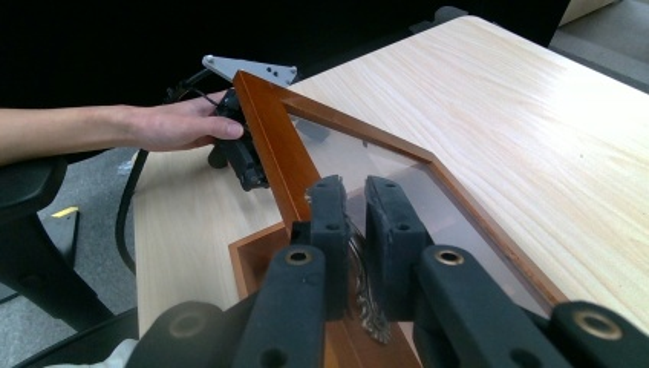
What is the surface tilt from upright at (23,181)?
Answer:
76 deg
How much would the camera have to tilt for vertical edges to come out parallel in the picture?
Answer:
49 deg
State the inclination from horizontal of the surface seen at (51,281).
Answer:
89 deg
